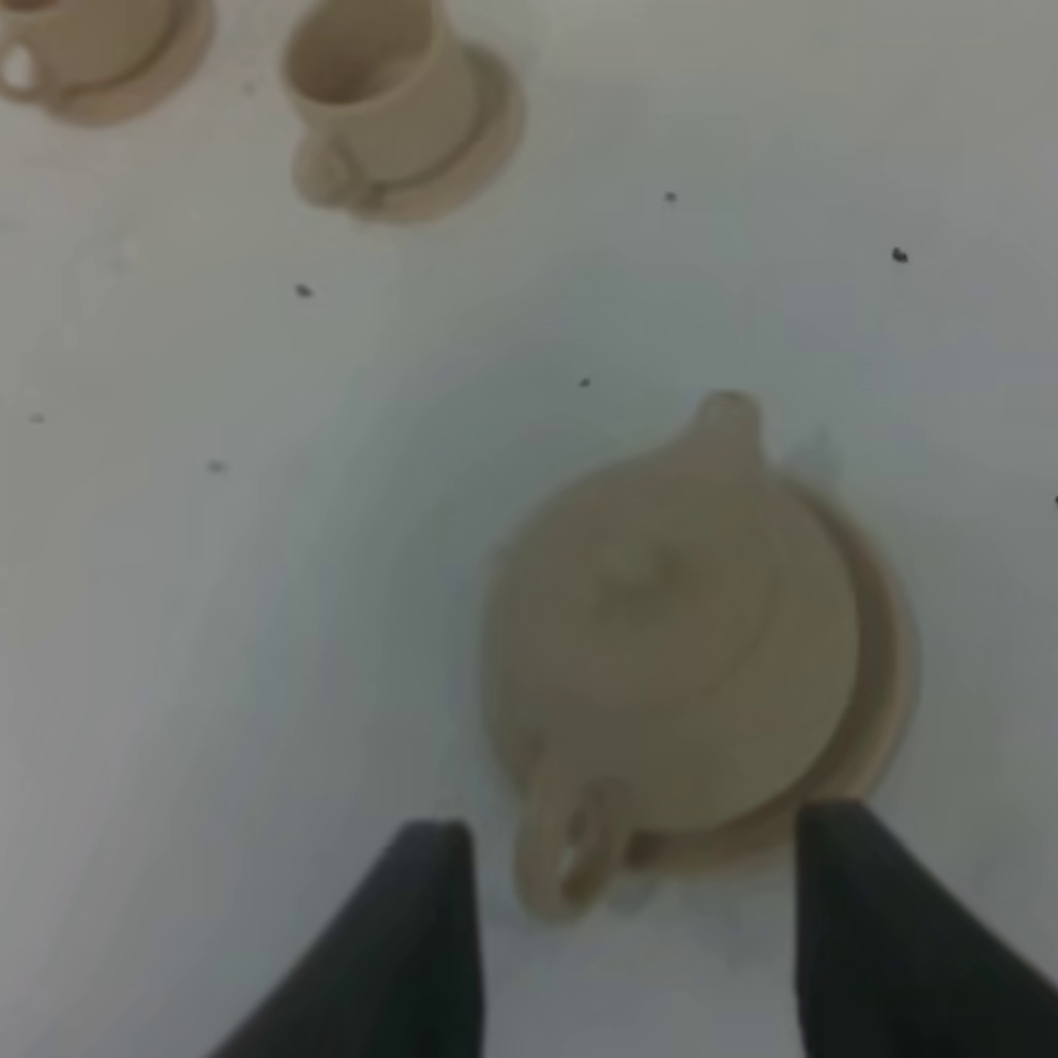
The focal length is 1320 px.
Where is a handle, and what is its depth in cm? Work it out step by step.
Position in the image: (576, 832)
Opposite edges: (548, 917), (591, 782)
Span in the image = √((591 - 548)² + (917 - 782)²) = 142 px
True span ≈ 3.5 cm
Depth = focal length × true span / span in the image = 1320 × 3.5 / 142 = 32.5 cm
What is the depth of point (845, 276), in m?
0.387
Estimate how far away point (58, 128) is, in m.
0.502
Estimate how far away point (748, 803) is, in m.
0.307
